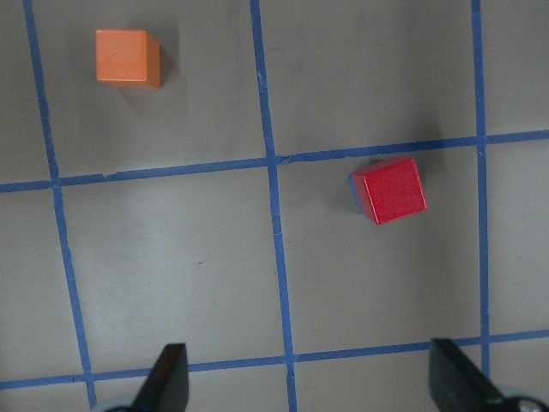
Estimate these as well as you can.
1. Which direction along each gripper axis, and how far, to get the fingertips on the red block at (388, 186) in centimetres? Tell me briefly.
8.8 cm right, 5.3 cm up and 20.7 cm forward, relative to the hand.
